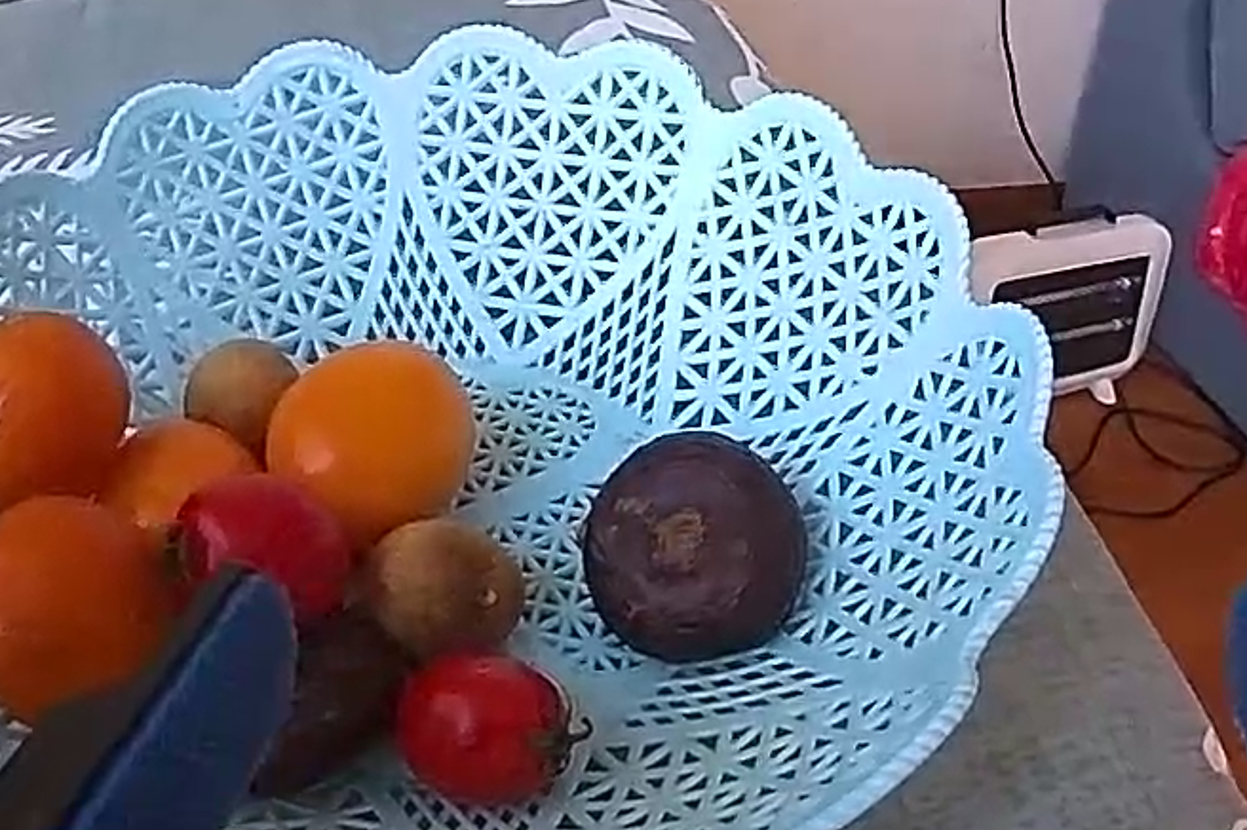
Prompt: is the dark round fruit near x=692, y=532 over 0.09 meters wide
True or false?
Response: false

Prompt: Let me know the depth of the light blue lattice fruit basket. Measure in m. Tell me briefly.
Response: The z-distance from the camera to the light blue lattice fruit basket is 0.267 meters.

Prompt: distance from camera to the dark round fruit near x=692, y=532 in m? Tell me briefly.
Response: Looking through the camera, the dark round fruit near x=692, y=532 is about 0.195 meters away.

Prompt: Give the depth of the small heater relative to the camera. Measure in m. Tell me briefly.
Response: Seen from the camera, the small heater lies at a depth of 1.352 meters.

